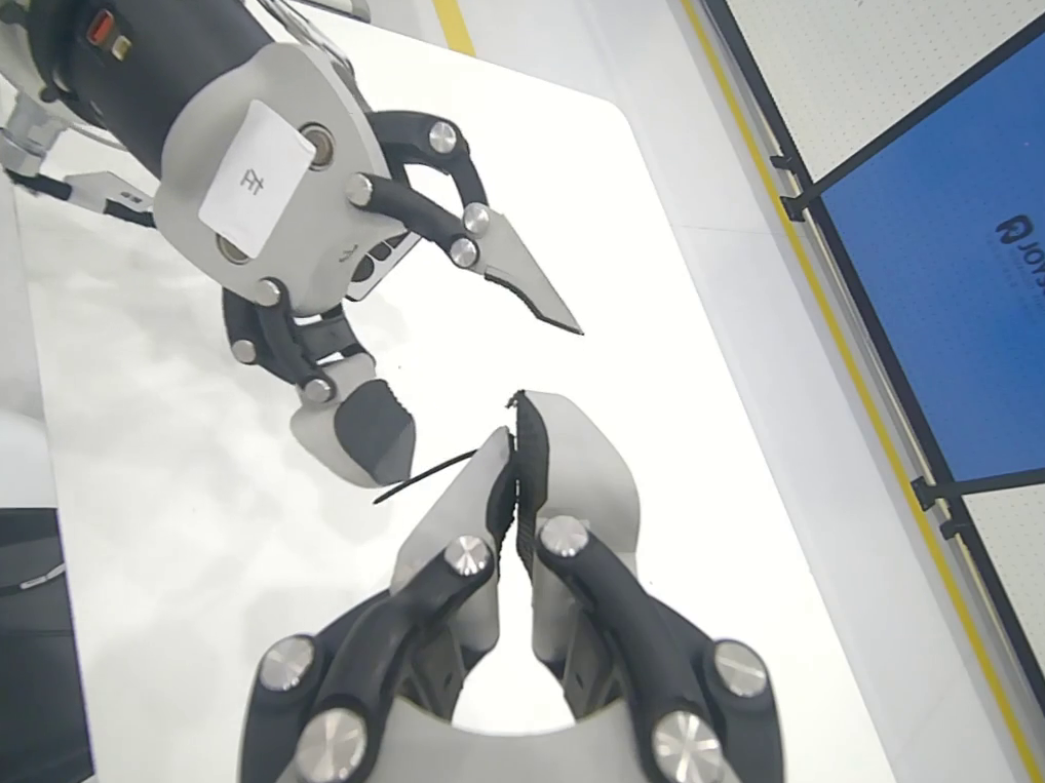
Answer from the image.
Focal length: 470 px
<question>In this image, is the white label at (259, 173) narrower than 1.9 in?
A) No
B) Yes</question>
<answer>B)</answer>
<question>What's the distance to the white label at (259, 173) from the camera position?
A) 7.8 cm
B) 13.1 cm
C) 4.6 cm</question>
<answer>B)</answer>
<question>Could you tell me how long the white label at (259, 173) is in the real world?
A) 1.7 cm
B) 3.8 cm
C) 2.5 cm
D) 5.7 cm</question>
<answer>B)</answer>
